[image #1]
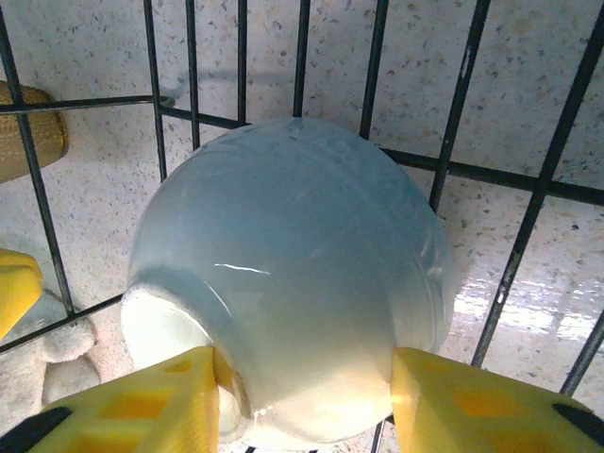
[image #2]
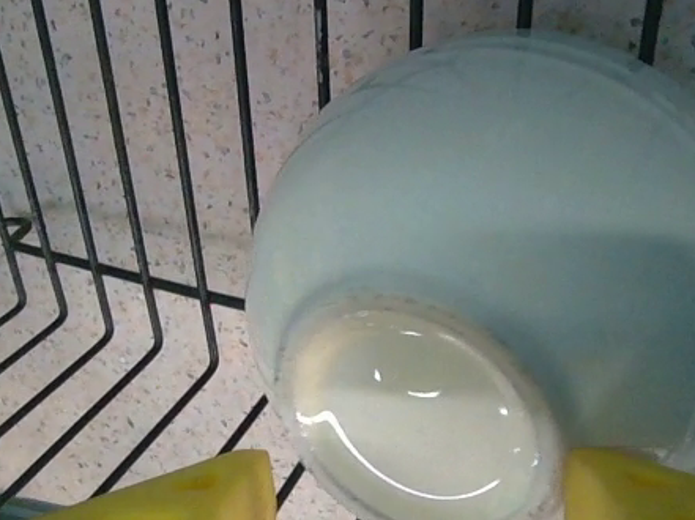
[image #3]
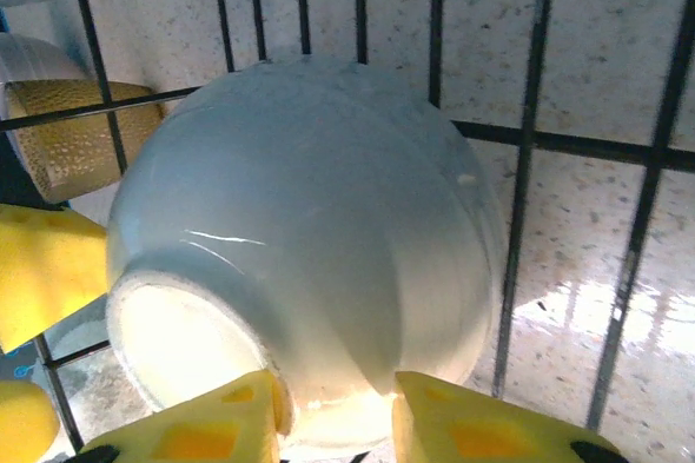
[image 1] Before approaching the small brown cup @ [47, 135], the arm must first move 17 cm left and 2 cm up.
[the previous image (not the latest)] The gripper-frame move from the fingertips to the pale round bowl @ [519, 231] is 1 cm right, 4 cm up and 1 cm forward.
